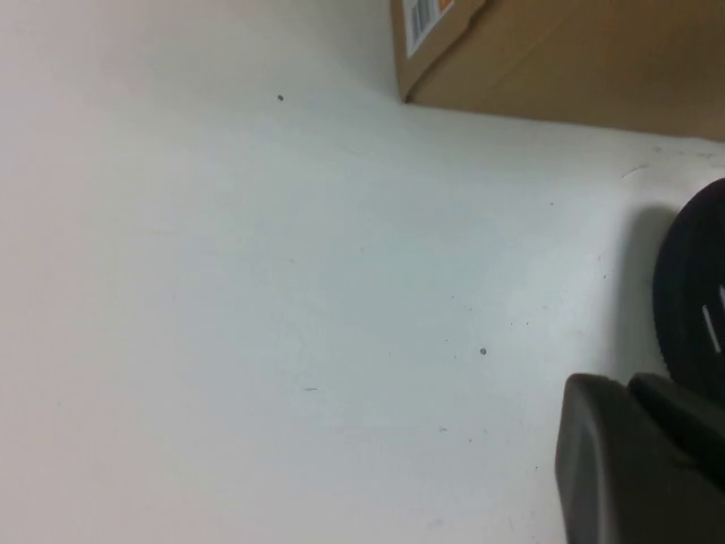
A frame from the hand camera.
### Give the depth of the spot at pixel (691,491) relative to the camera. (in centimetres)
Looks like 7.6 centimetres.

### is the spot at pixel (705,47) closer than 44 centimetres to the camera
yes

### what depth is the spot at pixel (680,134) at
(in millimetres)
Depth: 420 millimetres.

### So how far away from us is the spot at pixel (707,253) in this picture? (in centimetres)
The camera is 36.9 centimetres from the spot at pixel (707,253).

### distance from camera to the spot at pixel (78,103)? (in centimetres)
It's about 30.6 centimetres away.

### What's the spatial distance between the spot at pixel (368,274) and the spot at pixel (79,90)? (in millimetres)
The distance is about 155 millimetres.

